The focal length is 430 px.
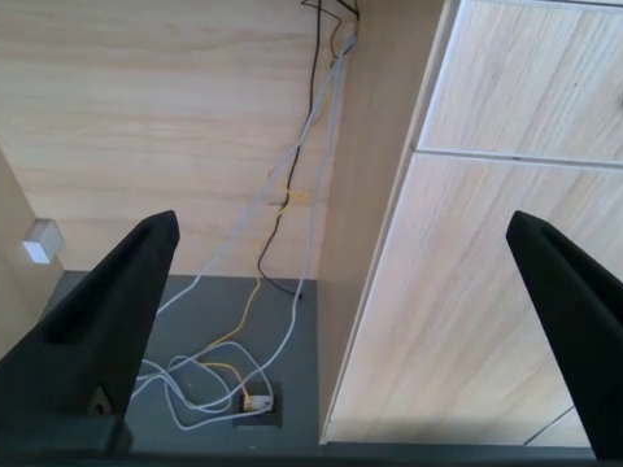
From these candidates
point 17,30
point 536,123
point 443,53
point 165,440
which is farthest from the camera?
point 165,440

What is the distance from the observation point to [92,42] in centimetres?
83.6

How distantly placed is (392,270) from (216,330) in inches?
30.90

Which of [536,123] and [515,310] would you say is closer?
[536,123]

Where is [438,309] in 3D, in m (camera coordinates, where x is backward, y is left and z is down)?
(-0.557, -0.162, 0.098)

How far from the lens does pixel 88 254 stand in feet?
4.11

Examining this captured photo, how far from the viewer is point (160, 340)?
45.30 inches

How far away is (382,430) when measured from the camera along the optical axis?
85.7 cm

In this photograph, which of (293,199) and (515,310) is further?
(293,199)

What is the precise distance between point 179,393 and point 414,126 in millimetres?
926

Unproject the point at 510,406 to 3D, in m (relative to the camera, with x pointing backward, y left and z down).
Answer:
(-0.758, -0.347, 0.302)

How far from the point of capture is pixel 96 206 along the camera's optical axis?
1.12 meters

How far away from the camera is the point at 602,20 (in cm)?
30.6

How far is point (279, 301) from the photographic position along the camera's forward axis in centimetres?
123.3

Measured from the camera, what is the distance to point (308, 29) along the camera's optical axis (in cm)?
80.7

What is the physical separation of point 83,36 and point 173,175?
330mm

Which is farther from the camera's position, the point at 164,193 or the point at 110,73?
the point at 164,193

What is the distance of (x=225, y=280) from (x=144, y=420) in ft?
1.35

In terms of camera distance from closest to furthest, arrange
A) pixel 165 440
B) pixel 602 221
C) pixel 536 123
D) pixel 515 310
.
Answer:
pixel 536 123 → pixel 602 221 → pixel 515 310 → pixel 165 440

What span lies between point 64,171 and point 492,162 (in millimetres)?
994

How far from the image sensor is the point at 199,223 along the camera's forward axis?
115.5 centimetres

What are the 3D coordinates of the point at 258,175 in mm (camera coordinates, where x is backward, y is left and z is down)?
(-1040, 122, -133)

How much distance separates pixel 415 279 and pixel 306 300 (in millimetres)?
751
